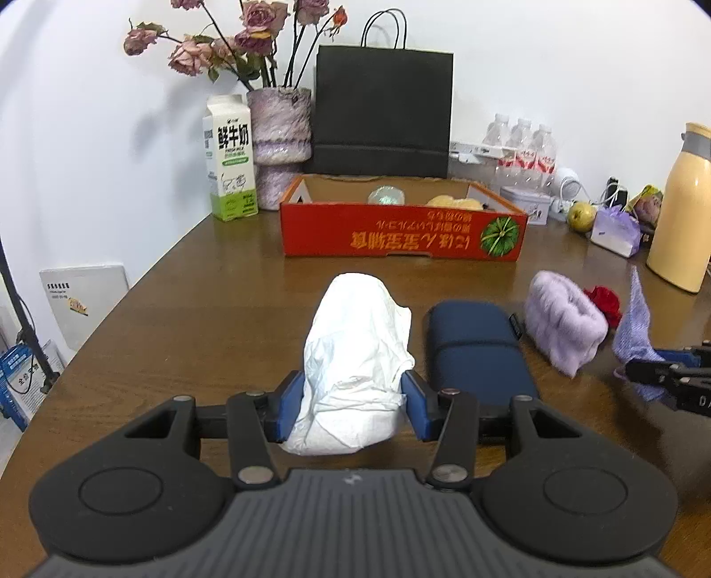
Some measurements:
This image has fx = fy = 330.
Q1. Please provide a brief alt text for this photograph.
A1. Robot gripper before a crumpled white object on a cluttered brown table

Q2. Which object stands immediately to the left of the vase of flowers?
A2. A white and green carton

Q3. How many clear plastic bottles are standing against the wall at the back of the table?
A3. There are three clear plastic bottles.

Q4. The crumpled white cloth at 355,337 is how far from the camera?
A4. ~15.5 centimeters

